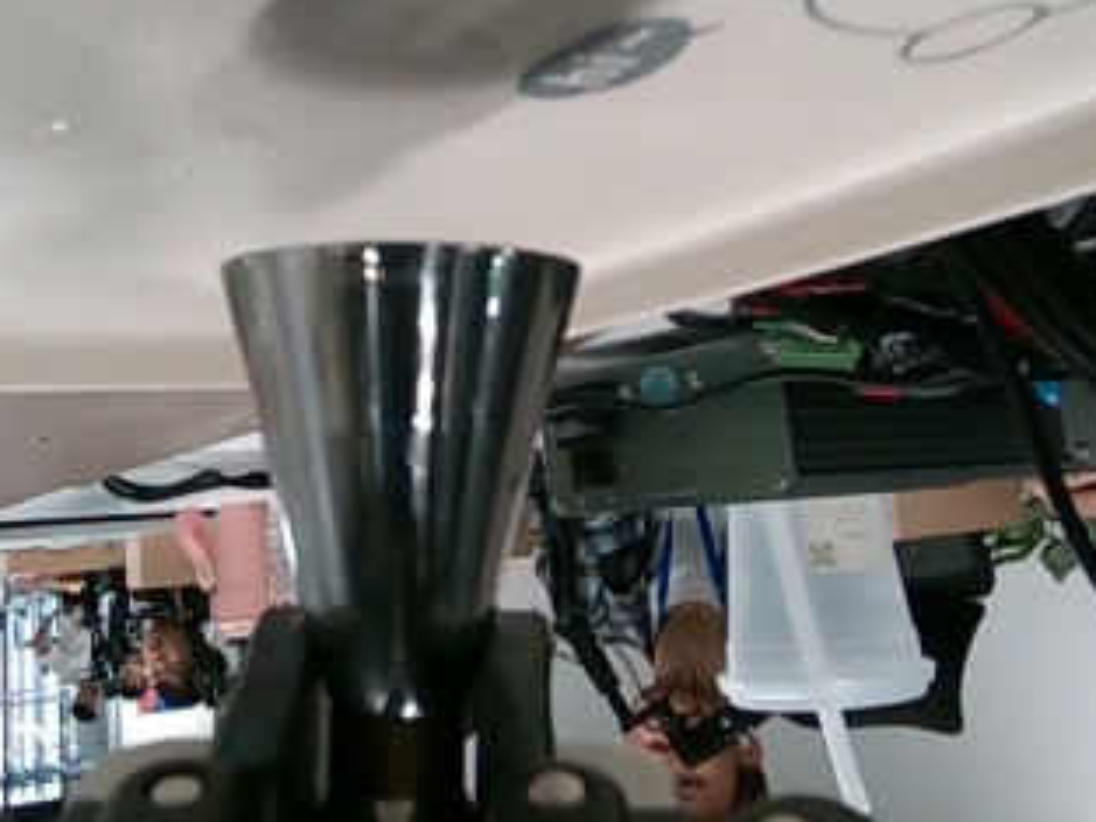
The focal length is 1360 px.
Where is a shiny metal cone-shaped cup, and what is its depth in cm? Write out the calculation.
Pixel: (397, 355)
Opposite edges: (400, 246), (400, 718)
Apparent size = 718 - 246 = 472 px
Actual size ≈ 5.0 cm
Distance from the camera = focal length × actual size / apparent size = 1360 × 5.0 / 472 = 14.4 cm
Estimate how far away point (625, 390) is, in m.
0.51
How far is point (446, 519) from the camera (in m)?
0.14
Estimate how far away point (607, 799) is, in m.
0.12
